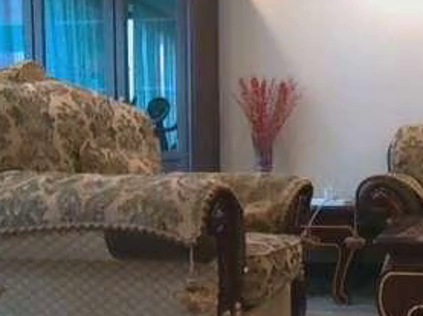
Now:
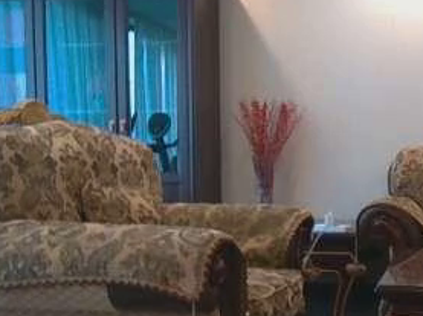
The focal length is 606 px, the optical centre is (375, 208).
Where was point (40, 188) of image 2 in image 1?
[37, 142]
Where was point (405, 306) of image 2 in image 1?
[404, 258]
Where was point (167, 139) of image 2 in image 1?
[166, 123]
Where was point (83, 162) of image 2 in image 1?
[80, 121]
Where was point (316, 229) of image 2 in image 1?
[315, 203]
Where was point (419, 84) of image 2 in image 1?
[418, 62]
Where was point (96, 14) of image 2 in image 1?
out of view
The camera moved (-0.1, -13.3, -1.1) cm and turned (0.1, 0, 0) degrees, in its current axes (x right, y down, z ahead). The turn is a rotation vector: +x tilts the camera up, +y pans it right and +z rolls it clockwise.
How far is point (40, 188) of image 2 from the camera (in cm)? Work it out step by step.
In image 1: (37, 142)
Lens distortion: small
Without the rotation = (37, 142) rotated by (-0.1, 0, 0) degrees = (37, 143)
Disparity in y = 143 - 188 = -45 px
Pixels from centre = 143 - 208 = -65 px
Depth = (focal length · move down - pixels from centre · move ahead) / disparity = (606 · (-13.3) - (-65) · (-1.1)) / (-45) = (-8059.8 - 71.5) / (-45) = -8131.3 / (-45) = 180.7 cm
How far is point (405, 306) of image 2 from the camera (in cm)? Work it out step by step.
In image 1: (404, 258)
Lens distortion: small
Without the rotation = (404, 258) rotated by (-0.1, 0, 0) degrees = (404, 259)
Disparity in y = 259 - 306 = -47 px
Pixels from centre = 259 - 208 = 51 px
Depth = (focal length · move down - pixels from centre · move ahead) / disparity = (606 · (-13.3) - 51 · (-1.1)) / (-47) = (-8059.8 - (-56.1)) / (-47) = -8003.7 / (-47) = 170.3 cm
